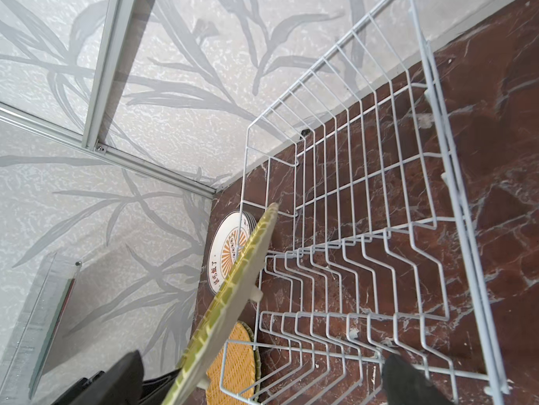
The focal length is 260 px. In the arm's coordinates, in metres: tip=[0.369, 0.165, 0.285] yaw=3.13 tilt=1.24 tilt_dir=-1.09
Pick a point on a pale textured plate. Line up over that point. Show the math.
Pale textured plate: pixel (238, 289)
Spot straight below the gripper: (510, 375)
Error right in the picture ≈ -0.034 m
Error up in the picture ≈ 0.034 m
Picture right, in the arm's axes = (cos(yaw), sin(yaw)) = (cos(3.13), sin(3.13)) = (-1.000, 0.012)
Picture up, in the arm's axes = (-sin(yaw), cos(yaw)) = (-0.012, -1.000)
Move = error right × picture right + error up × picture up = -0.034 × (-1.000, 0.012) + 0.034 × (-0.012, -1.000) = (0.034, -0.034) m
Goal = tip + move = (0.369, 0.165) + (0.034, -0.034) = (0.403, 0.131) m
Distance to move = √(0.034² + (-0.034)²) = 0.048 m
Already lined up (within 0.02 m)? 0.048 ≥ 0.02, so no
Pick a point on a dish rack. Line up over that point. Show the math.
Dish rack: pixel (397, 220)
Spot straight below the gripper: (510, 375)
Error right in the picture ≈ -0.059 m
Error up in the picture ≈ 0.170 m
Picture right, in the arm's axes = (cos(yaw), sin(yaw)) = (cos(3.13), sin(3.13)) = (-1.000, 0.012)
Picture up, in the arm's axes = (-sin(yaw), cos(yaw)) = (-0.012, -1.000)
Move = error right × picture right + error up × picture up = -0.059 × (-1.000, 0.012) + 0.170 × (-0.012, -1.000) = (0.057, -0.171) m
Goal = tip + move = (0.369, 0.165) + (0.057, -0.171) = (0.426, -0.006) m
Distance to move = √(0.057² + (-0.171)²) = 0.180 m
Already lined up (within 0.02 m)? 0.180 ≥ 0.02, so no
